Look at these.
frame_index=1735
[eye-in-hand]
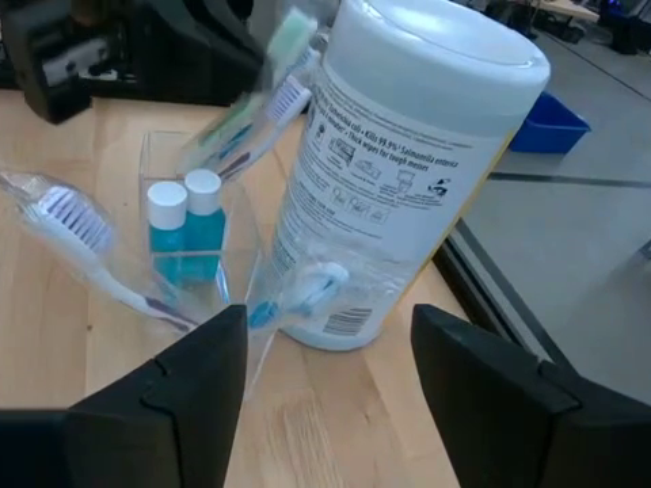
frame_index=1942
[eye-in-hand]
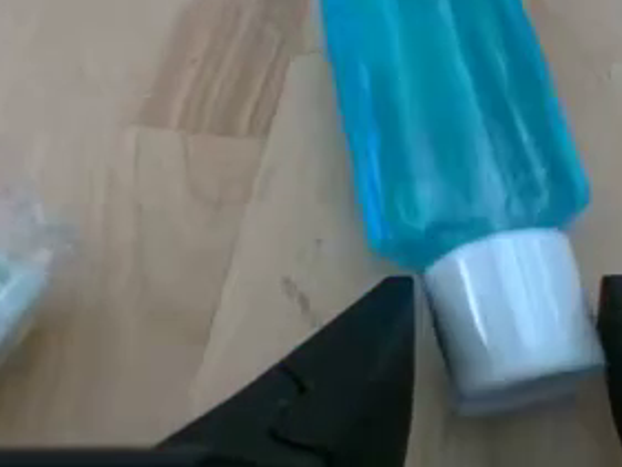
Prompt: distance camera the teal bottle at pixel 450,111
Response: 11.0 centimetres

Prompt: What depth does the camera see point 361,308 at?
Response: 9.2 centimetres

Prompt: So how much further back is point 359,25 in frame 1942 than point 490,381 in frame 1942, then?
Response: 2.5 centimetres

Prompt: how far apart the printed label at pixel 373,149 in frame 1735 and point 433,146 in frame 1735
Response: 2.6 centimetres

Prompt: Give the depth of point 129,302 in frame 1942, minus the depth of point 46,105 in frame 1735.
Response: -8.0 centimetres

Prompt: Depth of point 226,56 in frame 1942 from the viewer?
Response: 14.7 centimetres

